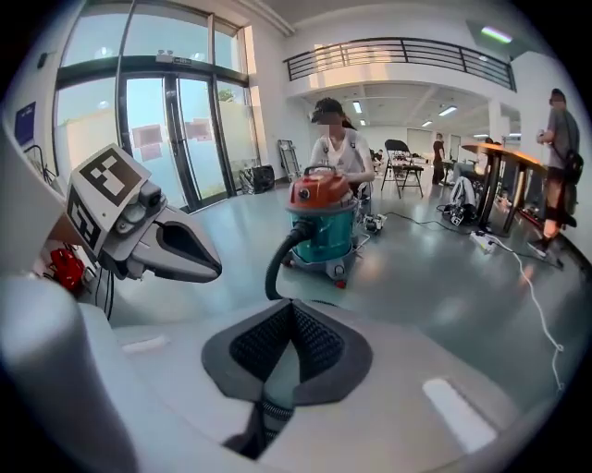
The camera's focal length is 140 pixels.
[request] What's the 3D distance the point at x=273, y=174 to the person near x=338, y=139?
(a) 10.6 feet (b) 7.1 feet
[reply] (b)
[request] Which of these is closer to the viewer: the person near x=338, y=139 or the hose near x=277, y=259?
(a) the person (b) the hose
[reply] (b)
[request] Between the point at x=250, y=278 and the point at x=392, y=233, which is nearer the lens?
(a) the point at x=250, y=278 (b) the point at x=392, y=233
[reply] (a)
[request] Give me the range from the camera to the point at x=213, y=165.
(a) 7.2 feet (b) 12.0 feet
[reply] (a)
